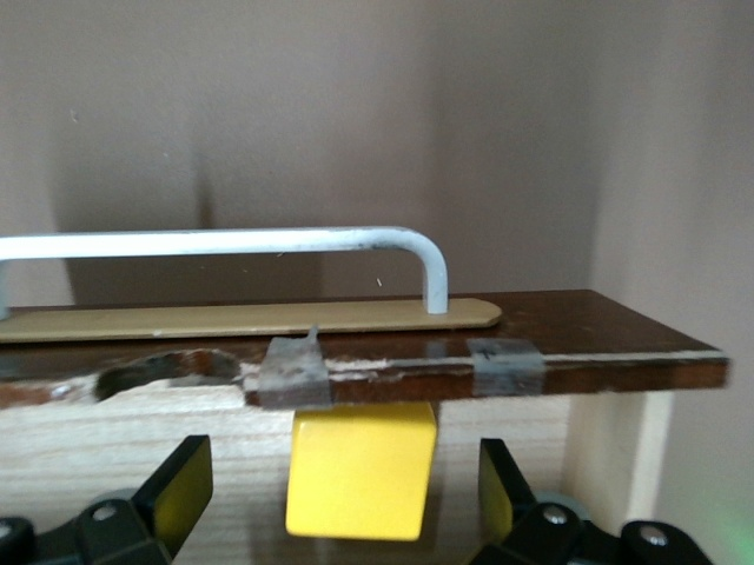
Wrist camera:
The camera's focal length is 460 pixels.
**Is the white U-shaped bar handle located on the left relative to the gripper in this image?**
Yes

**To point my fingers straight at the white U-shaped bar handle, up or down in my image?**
Up

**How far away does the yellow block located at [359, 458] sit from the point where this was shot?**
0.168 m

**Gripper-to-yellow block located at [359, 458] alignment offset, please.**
0.003 m to the right, 0.005 m down

